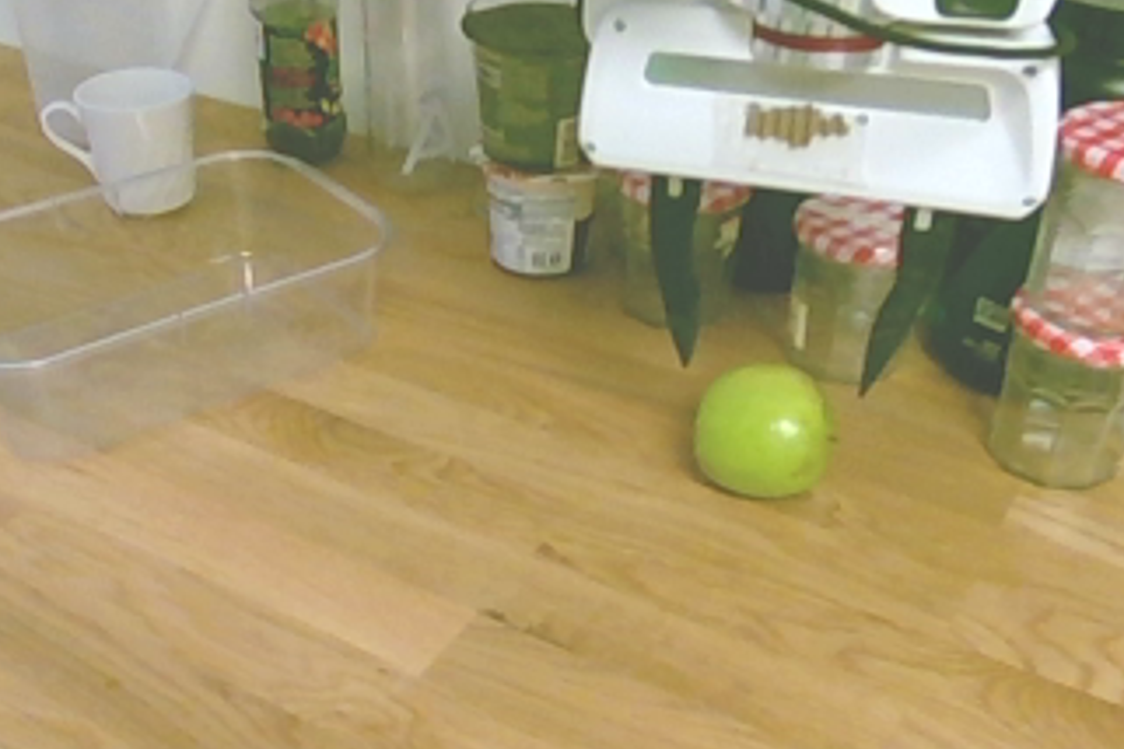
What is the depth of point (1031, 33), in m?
0.514
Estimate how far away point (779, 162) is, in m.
0.582
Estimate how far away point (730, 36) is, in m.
0.561
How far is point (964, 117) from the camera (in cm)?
54.5
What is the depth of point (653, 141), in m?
0.598
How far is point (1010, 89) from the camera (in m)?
0.532
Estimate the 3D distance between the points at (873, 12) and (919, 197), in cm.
8.6
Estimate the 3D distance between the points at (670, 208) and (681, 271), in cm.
3.1
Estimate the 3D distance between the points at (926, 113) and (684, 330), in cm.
14.8
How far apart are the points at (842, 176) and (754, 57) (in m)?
0.061
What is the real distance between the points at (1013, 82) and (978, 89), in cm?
1.4
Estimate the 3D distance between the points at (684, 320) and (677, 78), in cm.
11.5
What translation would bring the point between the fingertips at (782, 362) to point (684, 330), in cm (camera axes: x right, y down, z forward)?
-4.7, -1.5, -0.3
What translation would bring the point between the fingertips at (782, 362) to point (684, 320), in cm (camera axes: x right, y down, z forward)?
-4.8, -1.9, -0.6
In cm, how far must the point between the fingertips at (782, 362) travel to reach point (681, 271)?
6.8
